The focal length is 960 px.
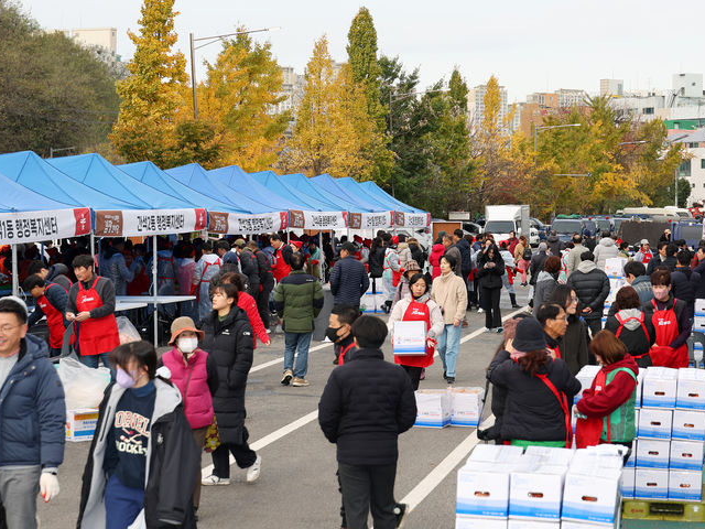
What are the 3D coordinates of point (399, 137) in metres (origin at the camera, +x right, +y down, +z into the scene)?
(2.73, -7.43, 55.84)

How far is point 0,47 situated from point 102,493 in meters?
49.7

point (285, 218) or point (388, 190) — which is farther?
point (388, 190)

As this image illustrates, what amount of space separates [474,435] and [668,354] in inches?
88.6

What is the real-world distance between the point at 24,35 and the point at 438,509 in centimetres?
5587

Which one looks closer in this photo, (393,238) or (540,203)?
(393,238)

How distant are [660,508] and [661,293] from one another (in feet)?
9.19

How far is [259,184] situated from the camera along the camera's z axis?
25.2 meters

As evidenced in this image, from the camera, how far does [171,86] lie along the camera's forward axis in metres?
33.7

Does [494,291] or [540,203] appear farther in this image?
[540,203]

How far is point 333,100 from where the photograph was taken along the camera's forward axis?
4490 cm

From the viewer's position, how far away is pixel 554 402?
6284 mm

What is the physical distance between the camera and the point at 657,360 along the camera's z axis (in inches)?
395

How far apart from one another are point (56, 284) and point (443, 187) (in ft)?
157

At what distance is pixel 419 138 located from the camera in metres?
56.0

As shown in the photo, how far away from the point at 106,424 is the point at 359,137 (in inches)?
1676

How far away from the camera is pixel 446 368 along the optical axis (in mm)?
13738

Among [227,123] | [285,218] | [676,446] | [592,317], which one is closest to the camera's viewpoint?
[676,446]

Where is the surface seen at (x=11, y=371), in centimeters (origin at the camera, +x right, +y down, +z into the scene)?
(-192, 61, 543)

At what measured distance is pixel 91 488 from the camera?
5289mm

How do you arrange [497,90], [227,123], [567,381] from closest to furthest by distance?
[567,381] < [227,123] < [497,90]

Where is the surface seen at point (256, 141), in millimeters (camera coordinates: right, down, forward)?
(-4000, -5099, 39820)

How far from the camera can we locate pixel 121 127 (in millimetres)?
31815
